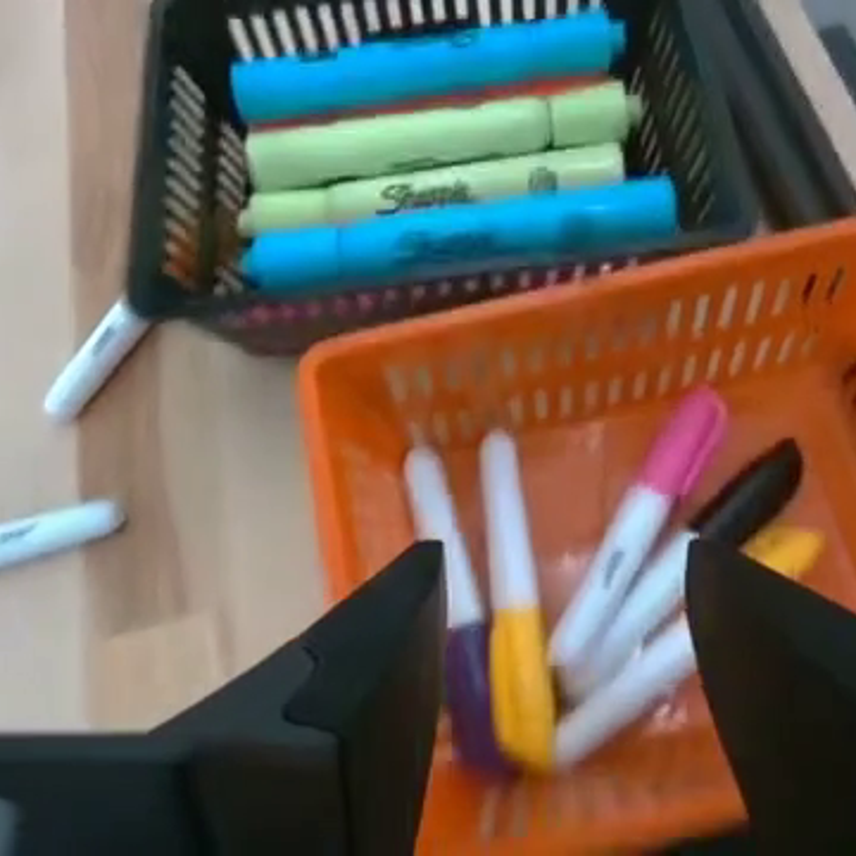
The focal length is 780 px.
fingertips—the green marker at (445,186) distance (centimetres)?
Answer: approx. 15.7 cm
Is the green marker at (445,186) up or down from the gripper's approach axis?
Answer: up
